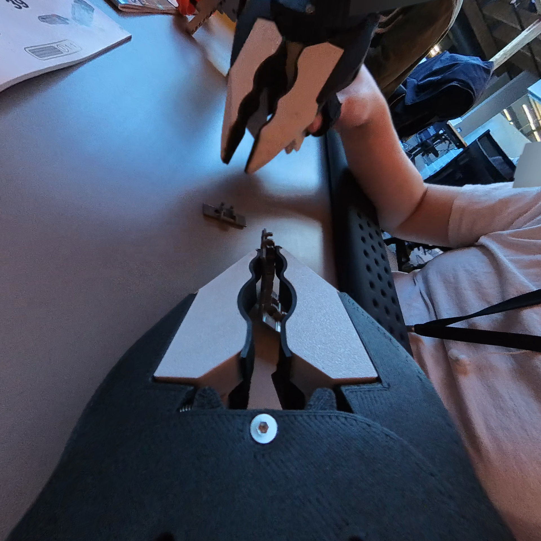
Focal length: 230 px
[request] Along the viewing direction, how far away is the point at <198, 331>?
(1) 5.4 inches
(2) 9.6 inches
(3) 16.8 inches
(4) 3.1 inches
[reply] (4) 3.1 inches
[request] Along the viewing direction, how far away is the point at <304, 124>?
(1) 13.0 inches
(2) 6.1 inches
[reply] (2) 6.1 inches
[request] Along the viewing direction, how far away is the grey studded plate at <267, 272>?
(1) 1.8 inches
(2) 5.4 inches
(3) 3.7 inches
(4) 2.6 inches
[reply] (2) 5.4 inches
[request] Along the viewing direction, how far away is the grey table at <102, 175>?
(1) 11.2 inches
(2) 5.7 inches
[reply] (2) 5.7 inches
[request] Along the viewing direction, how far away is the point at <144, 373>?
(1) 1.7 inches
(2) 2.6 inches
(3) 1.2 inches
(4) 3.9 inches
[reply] (2) 2.6 inches
